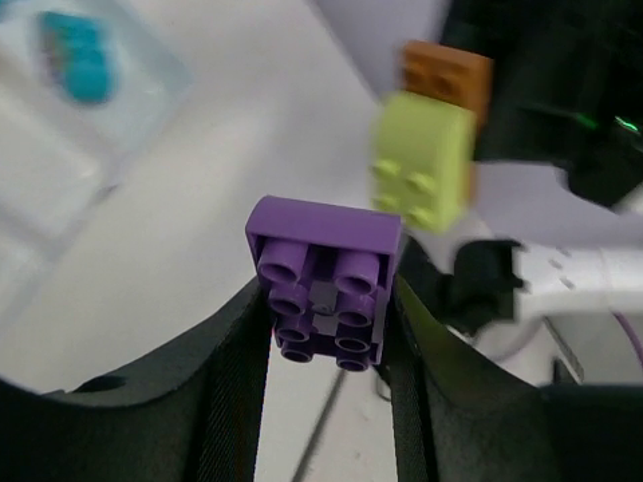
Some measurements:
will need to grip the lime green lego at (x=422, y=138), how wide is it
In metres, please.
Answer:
0.038 m.
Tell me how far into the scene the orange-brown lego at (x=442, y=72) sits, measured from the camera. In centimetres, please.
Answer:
17.9 cm.
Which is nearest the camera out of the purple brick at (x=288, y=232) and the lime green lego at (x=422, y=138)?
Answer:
The purple brick.
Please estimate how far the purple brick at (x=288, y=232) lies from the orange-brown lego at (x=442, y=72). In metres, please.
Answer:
0.098 m.
